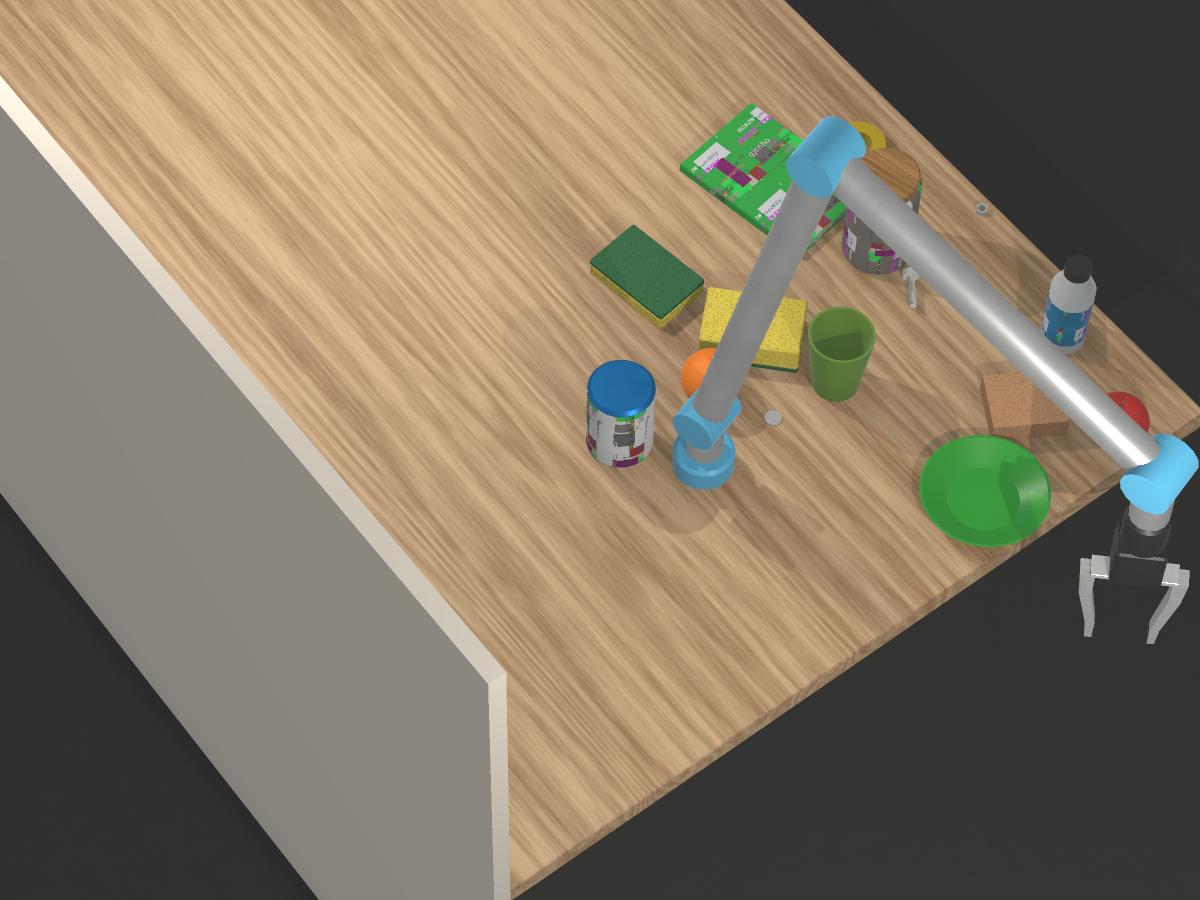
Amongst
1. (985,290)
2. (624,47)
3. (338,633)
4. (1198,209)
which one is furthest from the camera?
(1198,209)

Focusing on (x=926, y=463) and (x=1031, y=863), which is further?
(x=1031, y=863)

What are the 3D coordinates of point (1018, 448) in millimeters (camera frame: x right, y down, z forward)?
(459, -2, 3654)

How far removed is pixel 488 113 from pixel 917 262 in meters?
0.96

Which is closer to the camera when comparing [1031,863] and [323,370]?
[323,370]

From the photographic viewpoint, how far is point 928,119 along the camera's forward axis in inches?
185.06

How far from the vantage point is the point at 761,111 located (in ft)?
12.83

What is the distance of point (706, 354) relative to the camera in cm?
366.8

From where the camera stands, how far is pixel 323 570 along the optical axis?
3.22m

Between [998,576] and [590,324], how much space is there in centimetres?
81.4

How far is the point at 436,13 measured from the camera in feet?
13.12

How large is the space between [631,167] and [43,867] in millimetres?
1116

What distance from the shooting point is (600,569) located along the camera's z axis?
11.774 feet

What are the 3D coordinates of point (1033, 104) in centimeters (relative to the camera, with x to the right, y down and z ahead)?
(61.4, -48.9, 471.8)

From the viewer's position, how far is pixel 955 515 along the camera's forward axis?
11.900 ft

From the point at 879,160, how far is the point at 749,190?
0.20m

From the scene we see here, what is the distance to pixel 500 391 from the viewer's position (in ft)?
12.17
